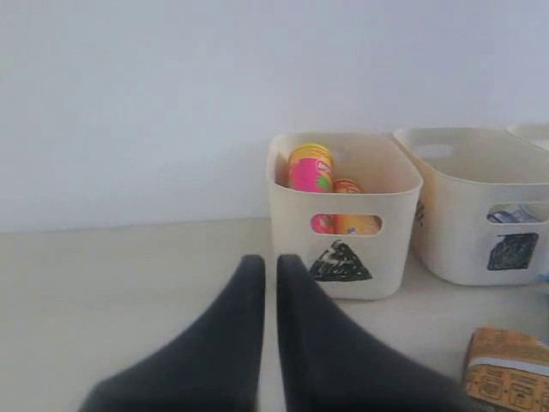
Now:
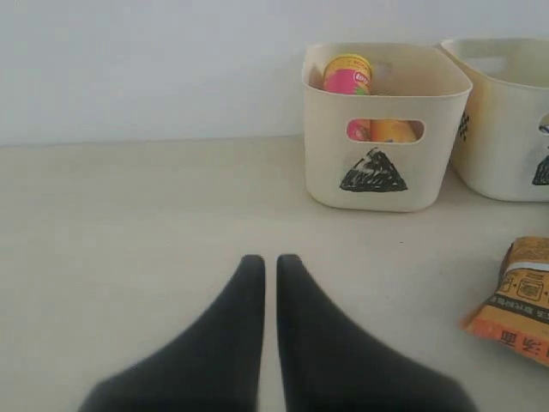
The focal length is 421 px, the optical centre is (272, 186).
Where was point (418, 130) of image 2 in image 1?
[377, 223]
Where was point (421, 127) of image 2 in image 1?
[379, 221]
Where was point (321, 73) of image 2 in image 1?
[285, 160]
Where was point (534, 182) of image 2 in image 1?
[489, 267]
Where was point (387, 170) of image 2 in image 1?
[351, 260]
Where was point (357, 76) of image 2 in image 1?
[319, 165]
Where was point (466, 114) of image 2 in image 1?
[420, 204]
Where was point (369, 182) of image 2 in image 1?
[335, 272]
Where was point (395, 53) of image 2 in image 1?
[353, 143]
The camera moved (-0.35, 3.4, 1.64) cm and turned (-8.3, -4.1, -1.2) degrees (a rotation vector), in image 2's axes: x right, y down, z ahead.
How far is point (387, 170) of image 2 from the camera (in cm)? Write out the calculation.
In image 1: (351, 260)
Lens distortion: small
Corrected for the turn = (351, 260) rotated by (8.3, 4.1, 1.2) degrees = (380, 201)
Shift in y = 201 − 170 = 31 px
Pixels from centre = 201 − 186 = 15 px
Depth = (focal length × move down − pixels from centre × move ahead) ÷ shift = (421 × 3.4 − 15 × 1.64) ÷ 31 = (1431.4 − 24.6) ÷ 31 = 1406.8 ÷ 31 = 45.4 cm
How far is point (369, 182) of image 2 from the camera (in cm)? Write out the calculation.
In image 1: (335, 272)
Lens distortion: small
Corrected for the turn = (335, 272) rotated by (8.3, 4.1, 1.2) degrees = (364, 212)
Shift in y = 212 − 182 = 30 px
Pixels from centre = 212 − 186 = 26 px
Depth = (focal length × move down − pixels from centre × move ahead) ÷ shift = (421 × 3.4 − 26 × 1.64) ÷ 30 = (1431.4 − 42.64) ÷ 30 = 1388.76 ÷ 30 = 46.3 cm
